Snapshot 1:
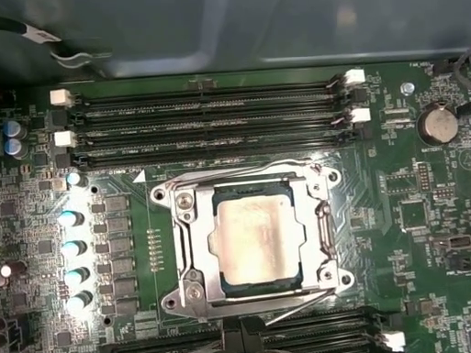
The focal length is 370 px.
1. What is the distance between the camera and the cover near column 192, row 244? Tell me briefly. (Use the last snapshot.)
The depth is 181 millimeters.
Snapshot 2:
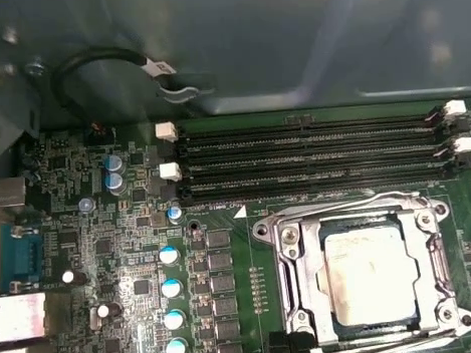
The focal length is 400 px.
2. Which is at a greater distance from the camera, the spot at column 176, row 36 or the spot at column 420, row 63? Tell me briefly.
The spot at column 420, row 63 is more distant.
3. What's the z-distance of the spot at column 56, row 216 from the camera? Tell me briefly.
Approximately 194 millimeters.
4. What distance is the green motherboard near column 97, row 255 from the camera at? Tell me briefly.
About 189 millimeters from the camera.
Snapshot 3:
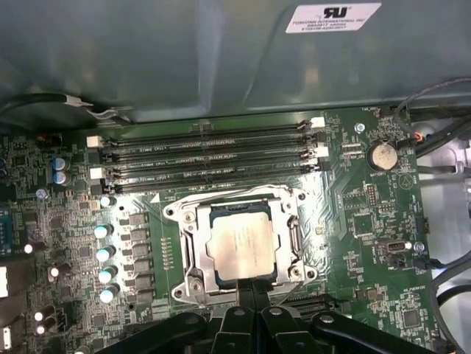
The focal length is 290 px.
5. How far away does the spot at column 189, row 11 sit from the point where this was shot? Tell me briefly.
97 millimeters from the camera.
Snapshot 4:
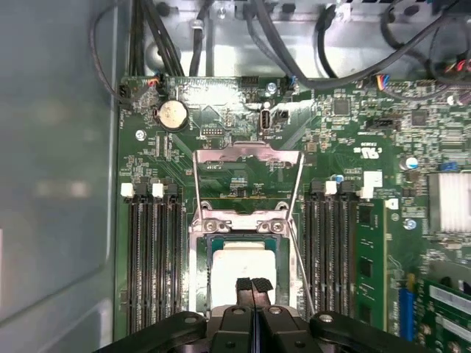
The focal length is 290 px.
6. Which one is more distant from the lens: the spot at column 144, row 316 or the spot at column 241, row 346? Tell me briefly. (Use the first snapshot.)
It's the spot at column 144, row 316.
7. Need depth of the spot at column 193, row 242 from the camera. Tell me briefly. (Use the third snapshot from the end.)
Roughly 191 millimeters.
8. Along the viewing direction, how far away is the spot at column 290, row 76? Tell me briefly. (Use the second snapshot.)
It's about 191 millimeters away.
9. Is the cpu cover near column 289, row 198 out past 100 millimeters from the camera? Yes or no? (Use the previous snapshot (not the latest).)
yes
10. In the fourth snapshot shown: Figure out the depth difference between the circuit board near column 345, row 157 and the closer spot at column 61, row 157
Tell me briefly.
68 millimeters behind.
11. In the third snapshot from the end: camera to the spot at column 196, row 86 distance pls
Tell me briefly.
Roughly 193 millimeters.
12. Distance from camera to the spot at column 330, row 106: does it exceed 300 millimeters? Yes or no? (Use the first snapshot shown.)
no
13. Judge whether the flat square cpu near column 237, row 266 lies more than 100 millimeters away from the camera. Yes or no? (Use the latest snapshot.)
yes
